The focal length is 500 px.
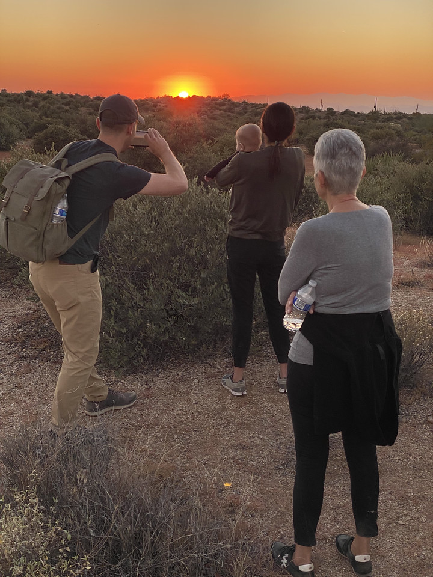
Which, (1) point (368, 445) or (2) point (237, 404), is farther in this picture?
(2) point (237, 404)

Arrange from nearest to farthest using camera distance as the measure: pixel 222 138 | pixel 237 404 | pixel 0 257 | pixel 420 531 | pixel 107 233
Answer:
pixel 420 531 → pixel 237 404 → pixel 107 233 → pixel 0 257 → pixel 222 138

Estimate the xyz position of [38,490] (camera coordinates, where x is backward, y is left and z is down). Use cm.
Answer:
(-239, 85, 97)

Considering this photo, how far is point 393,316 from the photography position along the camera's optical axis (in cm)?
504

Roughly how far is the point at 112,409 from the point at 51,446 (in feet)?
3.50

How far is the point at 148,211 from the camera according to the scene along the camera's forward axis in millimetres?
5074

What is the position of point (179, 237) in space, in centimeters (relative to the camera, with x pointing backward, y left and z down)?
(-481, 36, -50)

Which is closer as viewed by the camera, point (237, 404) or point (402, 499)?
point (402, 499)

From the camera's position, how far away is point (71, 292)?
2.85 meters

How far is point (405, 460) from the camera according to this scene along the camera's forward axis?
10.8 ft

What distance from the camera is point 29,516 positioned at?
208 cm

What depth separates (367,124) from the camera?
113 feet

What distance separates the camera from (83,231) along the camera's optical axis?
2770mm

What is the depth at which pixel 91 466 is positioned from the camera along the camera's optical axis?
2.45m

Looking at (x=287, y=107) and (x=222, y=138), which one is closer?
(x=287, y=107)

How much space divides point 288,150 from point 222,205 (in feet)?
6.63

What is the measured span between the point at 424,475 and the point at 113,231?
3361mm

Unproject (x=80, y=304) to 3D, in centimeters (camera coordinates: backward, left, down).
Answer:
(-289, 79, 9)

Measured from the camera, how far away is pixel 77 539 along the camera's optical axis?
81.3 inches

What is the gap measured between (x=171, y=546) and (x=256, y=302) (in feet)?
10.0

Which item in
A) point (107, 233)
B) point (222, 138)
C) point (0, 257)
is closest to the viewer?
point (107, 233)

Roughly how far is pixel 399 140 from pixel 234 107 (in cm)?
3251

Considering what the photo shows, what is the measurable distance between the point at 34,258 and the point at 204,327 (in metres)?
2.22
